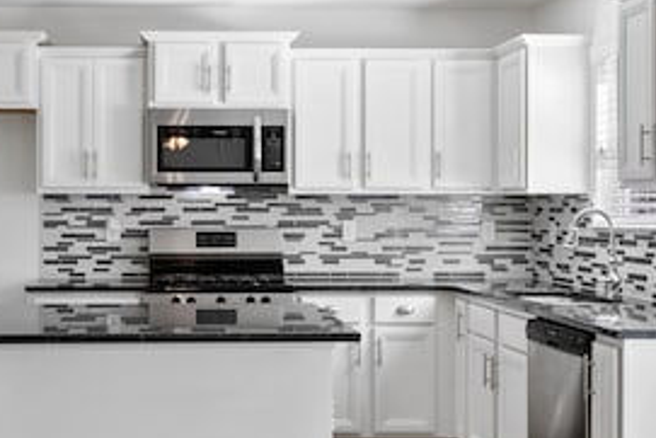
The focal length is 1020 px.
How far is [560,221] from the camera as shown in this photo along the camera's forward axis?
5.86 meters

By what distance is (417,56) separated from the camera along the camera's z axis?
5.84m

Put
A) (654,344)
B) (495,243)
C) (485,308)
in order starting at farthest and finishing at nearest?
1. (495,243)
2. (485,308)
3. (654,344)

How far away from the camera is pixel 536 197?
20.4ft

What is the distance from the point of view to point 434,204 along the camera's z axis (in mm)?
6230

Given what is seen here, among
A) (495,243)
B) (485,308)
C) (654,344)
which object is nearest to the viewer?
(654,344)

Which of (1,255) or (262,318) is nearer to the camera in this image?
(262,318)

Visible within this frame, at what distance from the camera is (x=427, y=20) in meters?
6.22

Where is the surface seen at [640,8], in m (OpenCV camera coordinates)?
(1.18, -0.81, 4.11)

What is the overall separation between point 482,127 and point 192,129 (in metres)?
1.63

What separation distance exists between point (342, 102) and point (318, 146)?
0.92ft

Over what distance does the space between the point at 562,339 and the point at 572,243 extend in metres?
1.65

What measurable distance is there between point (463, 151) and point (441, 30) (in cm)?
83

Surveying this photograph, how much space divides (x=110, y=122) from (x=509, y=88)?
2.17 metres

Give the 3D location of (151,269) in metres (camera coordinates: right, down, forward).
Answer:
(-1.03, 0.30, 5.90)

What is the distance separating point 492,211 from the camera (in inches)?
248

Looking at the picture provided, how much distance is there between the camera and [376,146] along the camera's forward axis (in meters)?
5.81

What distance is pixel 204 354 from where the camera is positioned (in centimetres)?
355

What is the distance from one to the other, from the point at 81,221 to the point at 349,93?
173 centimetres

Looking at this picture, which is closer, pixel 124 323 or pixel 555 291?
pixel 124 323

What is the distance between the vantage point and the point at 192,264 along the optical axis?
5.96 m

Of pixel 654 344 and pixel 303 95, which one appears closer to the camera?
pixel 654 344

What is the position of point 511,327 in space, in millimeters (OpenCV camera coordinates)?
(821, 493, 4778)
